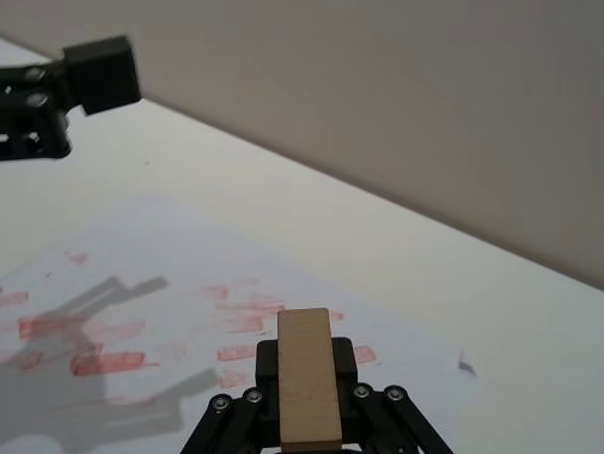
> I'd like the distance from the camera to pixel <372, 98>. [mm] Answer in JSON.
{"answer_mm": 407}
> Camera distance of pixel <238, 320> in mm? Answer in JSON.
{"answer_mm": 315}
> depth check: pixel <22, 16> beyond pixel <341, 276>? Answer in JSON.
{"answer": true}
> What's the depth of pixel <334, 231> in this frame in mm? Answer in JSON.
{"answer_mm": 388}
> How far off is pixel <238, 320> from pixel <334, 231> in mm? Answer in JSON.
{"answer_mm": 116}
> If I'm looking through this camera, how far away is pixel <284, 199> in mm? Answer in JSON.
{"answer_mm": 412}
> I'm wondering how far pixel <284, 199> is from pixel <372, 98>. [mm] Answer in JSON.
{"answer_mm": 115}
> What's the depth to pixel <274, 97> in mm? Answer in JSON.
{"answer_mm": 459}
